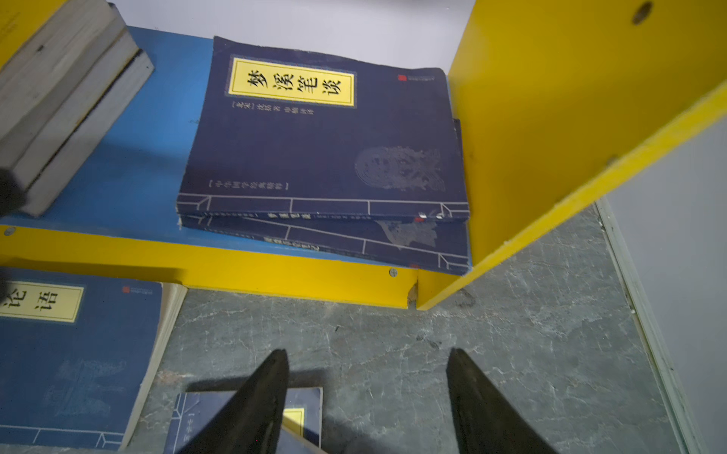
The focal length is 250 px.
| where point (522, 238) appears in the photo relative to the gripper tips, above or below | above |
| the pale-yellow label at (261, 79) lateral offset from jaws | left: 80 millimetres |
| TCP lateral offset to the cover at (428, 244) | right: 40 millimetres |
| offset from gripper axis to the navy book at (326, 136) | left: 29 millimetres, then up: 57 millimetres |
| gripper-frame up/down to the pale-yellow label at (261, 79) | up: 91 millimetres |
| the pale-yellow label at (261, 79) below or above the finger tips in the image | above |
